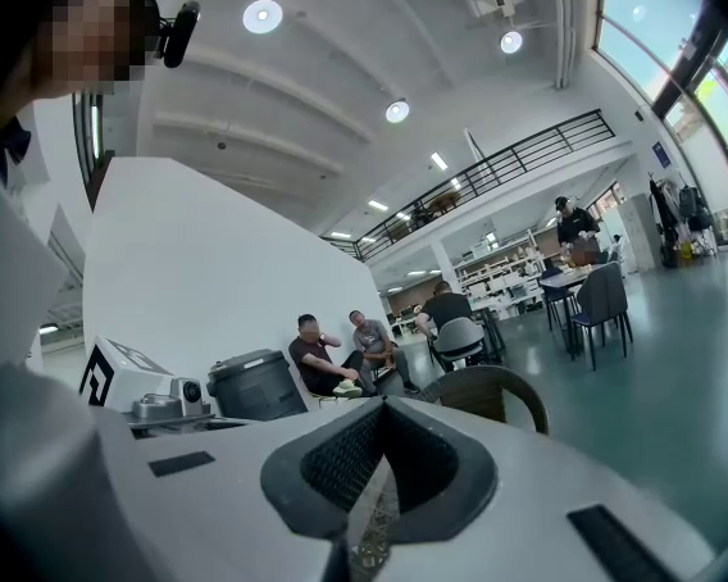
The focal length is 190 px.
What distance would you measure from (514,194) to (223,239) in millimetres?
4929

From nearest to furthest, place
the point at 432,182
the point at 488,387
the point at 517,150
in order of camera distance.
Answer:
1. the point at 488,387
2. the point at 517,150
3. the point at 432,182

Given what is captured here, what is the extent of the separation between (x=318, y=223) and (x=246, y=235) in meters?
4.625

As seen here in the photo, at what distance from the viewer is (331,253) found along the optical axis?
307.5cm

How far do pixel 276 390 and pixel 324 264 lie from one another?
1990 millimetres

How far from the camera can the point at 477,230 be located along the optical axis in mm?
4517

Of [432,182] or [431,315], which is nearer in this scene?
[431,315]

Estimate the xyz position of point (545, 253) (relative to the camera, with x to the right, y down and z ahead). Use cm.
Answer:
(544.4, -124.4, 442.3)

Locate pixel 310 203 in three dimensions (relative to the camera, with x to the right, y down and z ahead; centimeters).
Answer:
(-181.8, -295.7, 624.5)

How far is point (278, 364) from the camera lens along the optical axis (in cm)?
125.4

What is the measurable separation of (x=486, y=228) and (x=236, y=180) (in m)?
6.788

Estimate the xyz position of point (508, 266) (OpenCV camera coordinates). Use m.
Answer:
(3.050, -0.574, 3.487)

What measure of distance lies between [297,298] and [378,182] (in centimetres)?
463.7

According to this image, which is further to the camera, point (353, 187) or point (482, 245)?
point (353, 187)

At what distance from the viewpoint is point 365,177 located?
17.443 feet

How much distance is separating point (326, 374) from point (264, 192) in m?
5.758

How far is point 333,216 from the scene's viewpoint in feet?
20.168

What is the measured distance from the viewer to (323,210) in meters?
6.150

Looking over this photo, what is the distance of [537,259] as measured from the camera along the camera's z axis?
3029 millimetres

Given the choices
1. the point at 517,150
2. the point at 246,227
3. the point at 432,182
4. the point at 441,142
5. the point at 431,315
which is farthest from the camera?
the point at 432,182

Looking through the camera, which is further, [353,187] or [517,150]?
[353,187]

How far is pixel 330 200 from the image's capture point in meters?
5.950

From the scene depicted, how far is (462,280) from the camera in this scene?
417.1 centimetres
